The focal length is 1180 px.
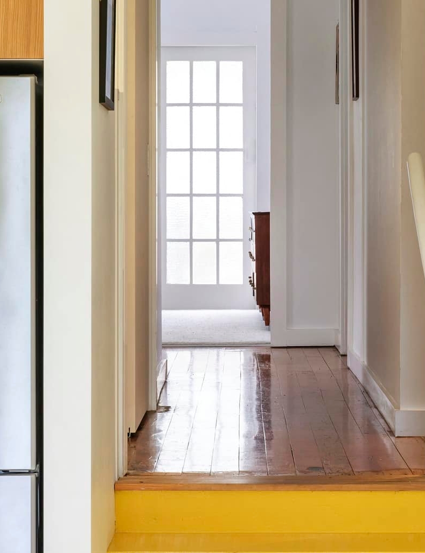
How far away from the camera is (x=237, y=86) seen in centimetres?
987

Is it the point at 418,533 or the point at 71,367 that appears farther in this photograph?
the point at 418,533

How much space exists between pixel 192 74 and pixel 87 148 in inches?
291

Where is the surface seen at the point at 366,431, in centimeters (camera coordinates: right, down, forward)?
(54, 54, 409)

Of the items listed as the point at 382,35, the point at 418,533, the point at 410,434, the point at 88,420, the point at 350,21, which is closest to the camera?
the point at 88,420

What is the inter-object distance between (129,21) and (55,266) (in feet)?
4.51

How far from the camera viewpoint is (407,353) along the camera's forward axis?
4.17 m

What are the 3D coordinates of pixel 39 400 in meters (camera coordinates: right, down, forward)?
(-0.39, 0.28, 2.65)

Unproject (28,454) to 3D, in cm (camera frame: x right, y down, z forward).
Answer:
(-41, 40, 264)

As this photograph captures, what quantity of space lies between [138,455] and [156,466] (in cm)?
22

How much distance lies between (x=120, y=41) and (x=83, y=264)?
76 centimetres

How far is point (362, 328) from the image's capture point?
18.4 feet

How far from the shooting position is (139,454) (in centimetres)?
370

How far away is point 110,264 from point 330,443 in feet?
3.95

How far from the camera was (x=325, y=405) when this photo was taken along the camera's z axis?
476 centimetres

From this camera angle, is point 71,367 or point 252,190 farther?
point 252,190

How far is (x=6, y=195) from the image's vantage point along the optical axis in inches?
103

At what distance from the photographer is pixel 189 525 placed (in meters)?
3.14

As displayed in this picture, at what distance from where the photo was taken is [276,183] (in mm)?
7077

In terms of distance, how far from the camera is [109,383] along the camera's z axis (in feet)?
9.62

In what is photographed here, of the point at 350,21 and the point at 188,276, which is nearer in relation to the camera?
the point at 350,21

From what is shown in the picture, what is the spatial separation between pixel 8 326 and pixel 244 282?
7495 millimetres

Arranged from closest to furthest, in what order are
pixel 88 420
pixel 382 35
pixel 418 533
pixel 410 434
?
1. pixel 88 420
2. pixel 418 533
3. pixel 410 434
4. pixel 382 35
